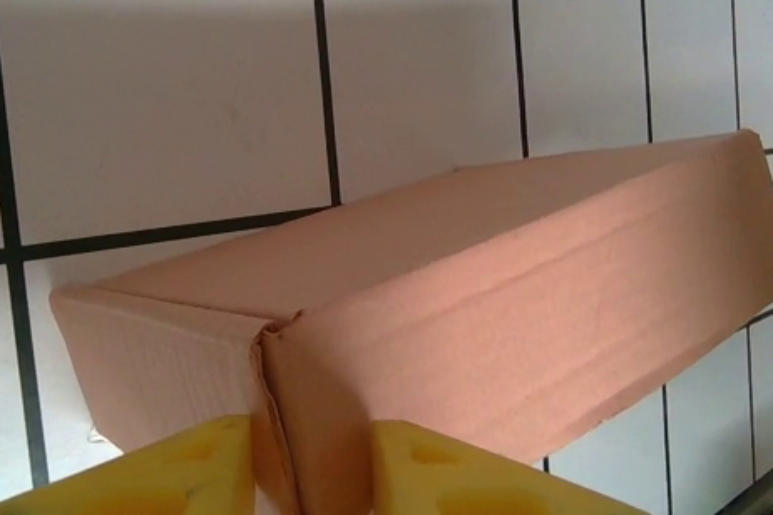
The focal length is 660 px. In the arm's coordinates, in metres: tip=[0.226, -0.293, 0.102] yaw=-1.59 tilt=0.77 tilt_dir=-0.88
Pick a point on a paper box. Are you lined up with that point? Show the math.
Paper box: at (496, 306)
Going straight down, the gripper lands at: (311, 451)
Error right in the picture ≈ 0.030 m
Error up in the picture ≈ 0.020 m
Picture right, in the arm's axes = (cos(yaw), sin(yaw)) = (cos(-1.59), sin(-1.59)) = (-0.019, -1.000)
Picture up, in the arm's axes = (-sin(yaw), cos(yaw)) = (1.000, -0.019)
Move = error right × picture right + error up × picture up = 0.030 × (-0.019, -1.000) + 0.020 × (1.000, -0.019) = (0.019, -0.030) m
Target = tip + move = (0.226, -0.293) + (0.019, -0.030) = (0.245, -0.323) m
Distance to move = √(0.019² + (-0.030)²) = 0.036 m
Lined up (within 0.02 m)? 0.036 ≥ 0.02, so no
